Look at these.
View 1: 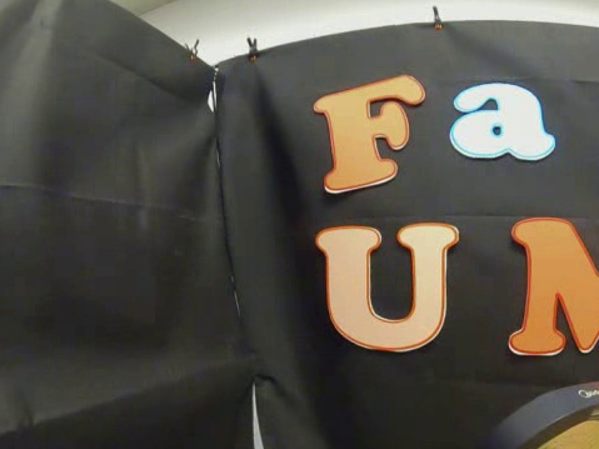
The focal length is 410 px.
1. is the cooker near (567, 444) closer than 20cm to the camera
No
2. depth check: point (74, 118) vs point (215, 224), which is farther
Point (215, 224)
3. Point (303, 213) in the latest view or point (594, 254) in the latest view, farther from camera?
Point (303, 213) in the latest view
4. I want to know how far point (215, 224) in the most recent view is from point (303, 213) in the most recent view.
Roughly 21.9cm
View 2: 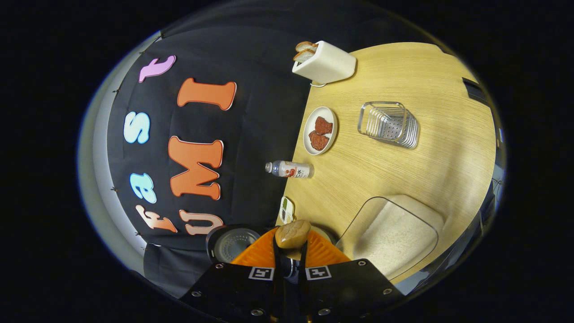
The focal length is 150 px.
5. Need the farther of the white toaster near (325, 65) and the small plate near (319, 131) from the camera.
The small plate
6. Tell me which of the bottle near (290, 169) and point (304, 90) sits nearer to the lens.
The bottle near (290, 169)
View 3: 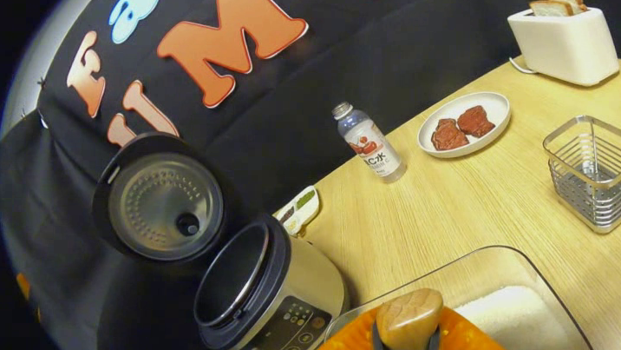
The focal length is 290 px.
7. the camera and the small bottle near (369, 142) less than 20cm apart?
No
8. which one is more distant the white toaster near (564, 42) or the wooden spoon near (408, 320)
The white toaster
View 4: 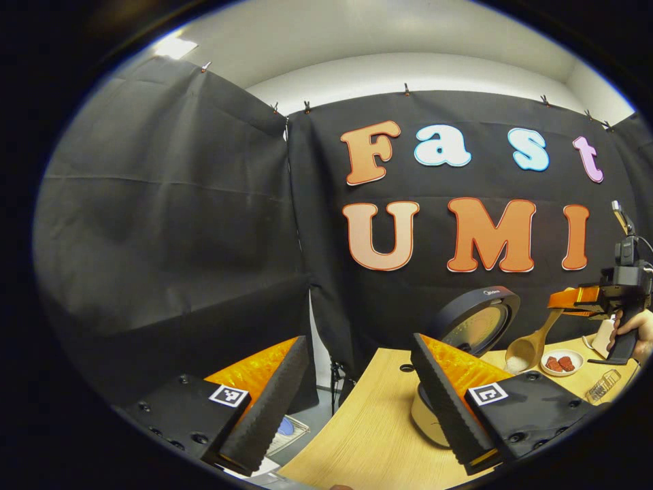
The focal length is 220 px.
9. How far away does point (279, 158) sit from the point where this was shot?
Roughly 94.5cm
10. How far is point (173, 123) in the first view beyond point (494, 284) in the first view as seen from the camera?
Roughly 19.4cm
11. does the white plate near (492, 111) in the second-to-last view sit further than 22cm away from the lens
Yes
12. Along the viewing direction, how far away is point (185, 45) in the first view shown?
Roughly 107.4cm
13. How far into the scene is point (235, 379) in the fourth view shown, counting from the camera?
Roughly 8.6cm
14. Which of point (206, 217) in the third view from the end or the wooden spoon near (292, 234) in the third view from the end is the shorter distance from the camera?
The wooden spoon near (292, 234) in the third view from the end
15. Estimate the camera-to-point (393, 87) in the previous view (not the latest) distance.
Roughly 67.9cm
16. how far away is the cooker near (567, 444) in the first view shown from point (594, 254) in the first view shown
Roughly 51.9cm
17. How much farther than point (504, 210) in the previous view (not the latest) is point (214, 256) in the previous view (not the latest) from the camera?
Roughly 19.1cm
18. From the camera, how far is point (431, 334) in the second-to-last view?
Roughly 9.3cm
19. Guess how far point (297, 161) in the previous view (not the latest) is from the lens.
Roughly 85.1cm
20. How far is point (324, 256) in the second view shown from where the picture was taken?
Roughly 8.4cm
